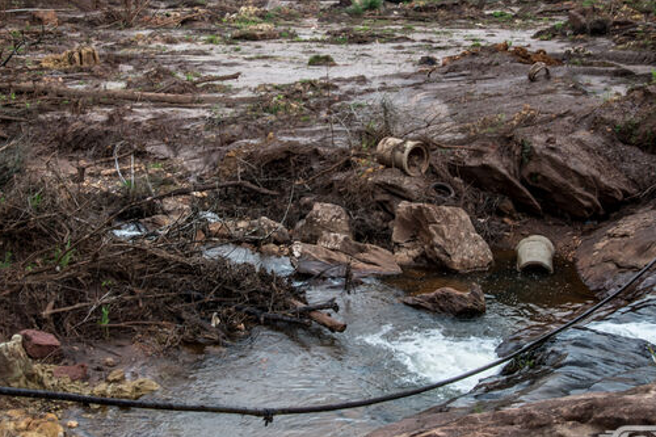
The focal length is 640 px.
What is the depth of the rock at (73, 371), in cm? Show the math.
Endpoints: (52, 373), (88, 372)
Physical size ≈ 25.0 cm
Apparent size = √((88 - 52)² + (373 - 372)²) = 36 px
Depth = focal length · physical size / apparent size = 640 · 25.0 / 36 = 444.4 cm
